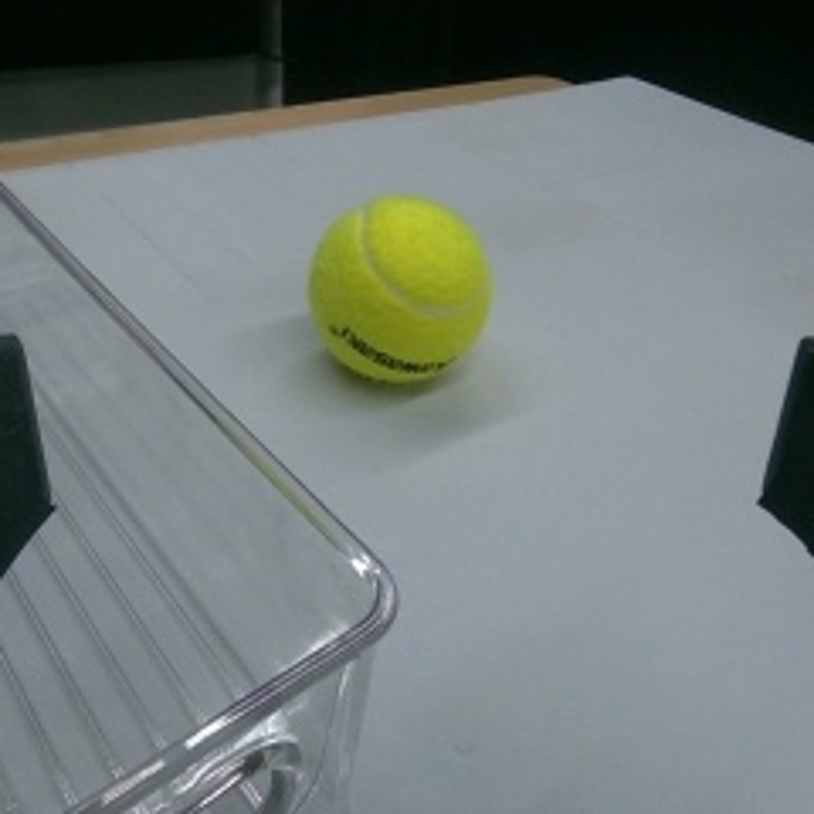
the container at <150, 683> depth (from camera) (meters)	0.175
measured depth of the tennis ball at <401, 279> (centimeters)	24.3
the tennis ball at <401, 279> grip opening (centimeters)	6.4
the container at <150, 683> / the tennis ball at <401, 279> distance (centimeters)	14.2
